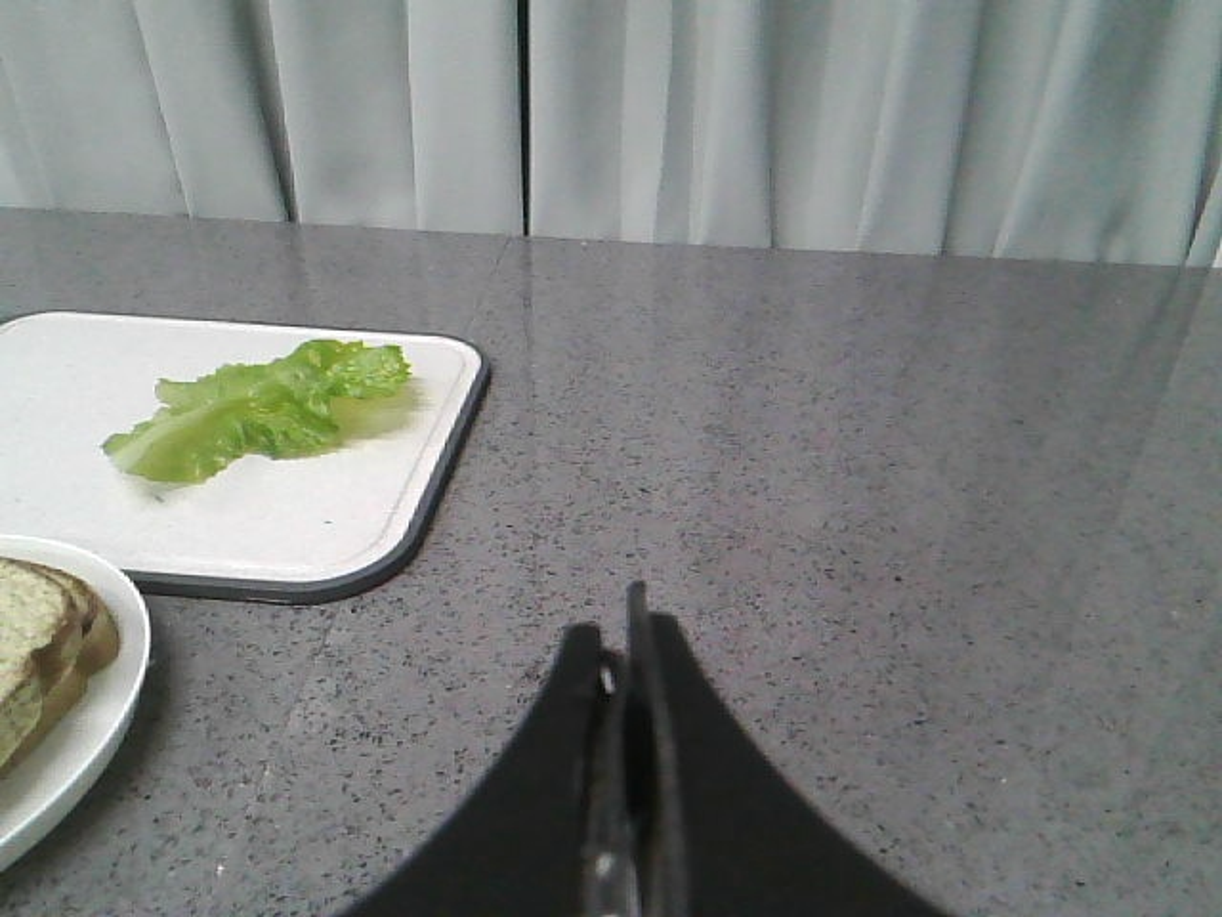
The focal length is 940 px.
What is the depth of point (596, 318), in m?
0.651
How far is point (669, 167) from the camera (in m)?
0.754
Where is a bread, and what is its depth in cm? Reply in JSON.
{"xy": [58, 629], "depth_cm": 33.0}
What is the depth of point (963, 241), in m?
0.777
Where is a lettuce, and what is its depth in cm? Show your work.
Location: (270, 409)
Endpoints: (107, 452), (409, 372)
Size in pixels = √((409 − 107)² + (452 − 372)²) = 312 px
Physical size ≈ 15.0 cm
Distance = focal length × physical size / size in pixels = 940 × 15.0 / 312 = 45.2 cm
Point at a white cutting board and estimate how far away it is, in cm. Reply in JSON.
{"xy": [302, 530], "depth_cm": 42.7}
